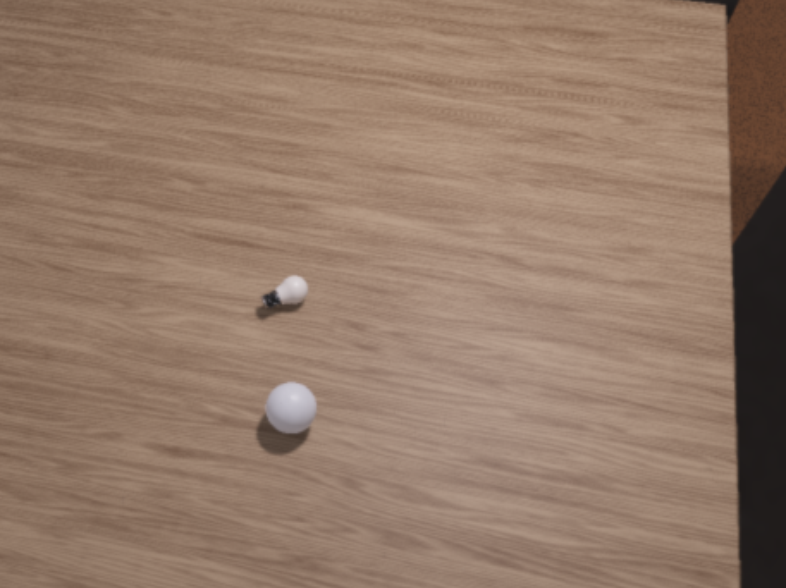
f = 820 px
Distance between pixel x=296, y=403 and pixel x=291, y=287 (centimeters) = 11.6
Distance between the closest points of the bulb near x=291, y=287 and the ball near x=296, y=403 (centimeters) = 7.9
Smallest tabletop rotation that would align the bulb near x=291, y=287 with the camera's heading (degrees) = 57
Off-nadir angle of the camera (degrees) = 32
